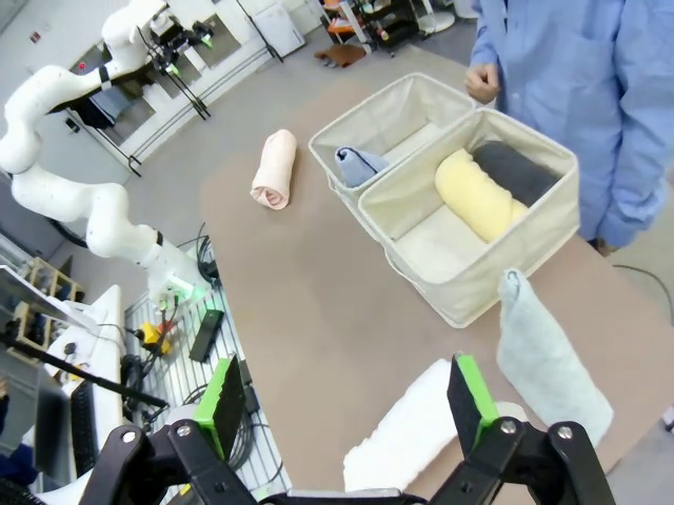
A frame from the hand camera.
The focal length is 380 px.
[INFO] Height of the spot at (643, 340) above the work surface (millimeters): 0
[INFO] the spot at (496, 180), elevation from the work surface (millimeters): 65
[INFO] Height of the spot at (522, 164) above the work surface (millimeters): 81
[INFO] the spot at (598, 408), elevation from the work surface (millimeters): 45
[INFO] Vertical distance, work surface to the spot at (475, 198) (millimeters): 76
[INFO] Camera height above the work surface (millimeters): 538
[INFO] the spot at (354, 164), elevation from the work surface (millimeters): 165
